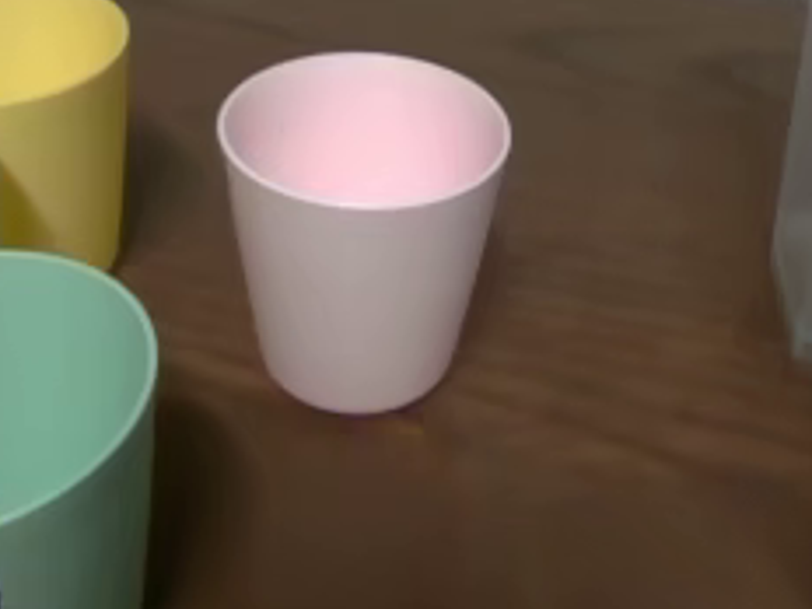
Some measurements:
What gripper opening do I need for the pink cup? 66 mm
Estimate the camera's range to the pink cup. 342 mm
What's the end-to-end length of the pink cup? 101 mm
